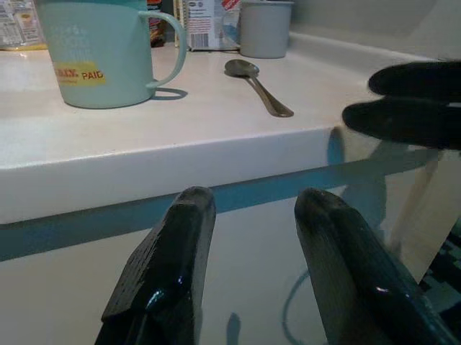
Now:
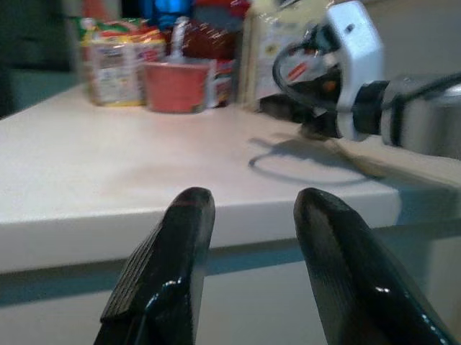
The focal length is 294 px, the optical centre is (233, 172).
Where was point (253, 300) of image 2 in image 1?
hidden
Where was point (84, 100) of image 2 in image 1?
out of view
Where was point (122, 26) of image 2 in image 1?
out of view
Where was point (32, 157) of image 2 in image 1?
out of view
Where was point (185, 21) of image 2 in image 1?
out of view
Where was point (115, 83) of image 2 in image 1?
[13, 20]
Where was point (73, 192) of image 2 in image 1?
out of view
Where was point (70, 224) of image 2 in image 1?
out of view
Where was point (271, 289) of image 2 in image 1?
hidden
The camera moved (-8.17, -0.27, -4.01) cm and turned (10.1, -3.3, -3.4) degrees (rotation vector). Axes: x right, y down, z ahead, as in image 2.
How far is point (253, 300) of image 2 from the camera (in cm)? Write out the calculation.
In image 1: hidden, so can't triangulate
Estimated depth: about 26.8 cm
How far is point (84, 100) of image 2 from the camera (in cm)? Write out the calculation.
In image 1: out of view, so can't triangulate
Estimated depth: about 60.5 cm
